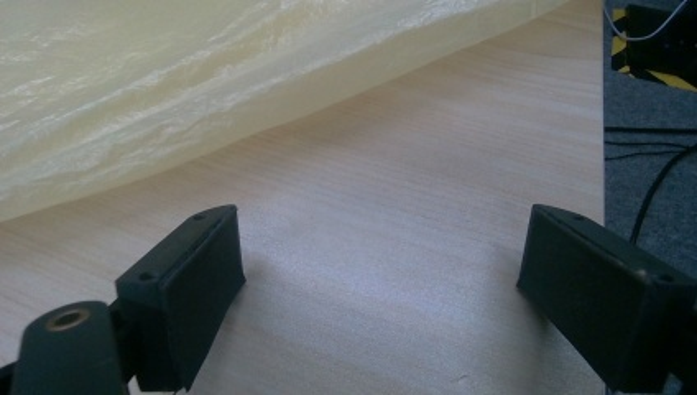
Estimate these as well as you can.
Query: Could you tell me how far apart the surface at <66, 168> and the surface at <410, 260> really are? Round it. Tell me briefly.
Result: 12 cm or so.
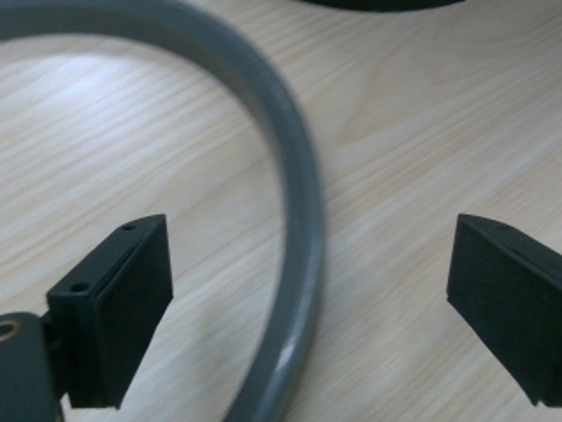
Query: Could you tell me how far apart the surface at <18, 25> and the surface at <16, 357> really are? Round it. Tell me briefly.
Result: 20 cm or so.
